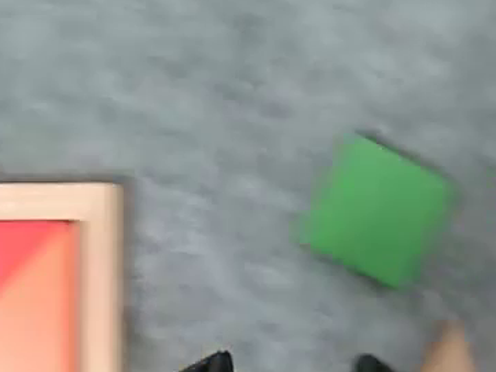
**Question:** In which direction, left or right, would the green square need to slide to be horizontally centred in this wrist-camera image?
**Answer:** left

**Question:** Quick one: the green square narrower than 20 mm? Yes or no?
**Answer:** no

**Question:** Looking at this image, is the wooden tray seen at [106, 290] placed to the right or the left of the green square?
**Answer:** left

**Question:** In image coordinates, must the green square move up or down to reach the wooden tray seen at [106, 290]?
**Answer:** down

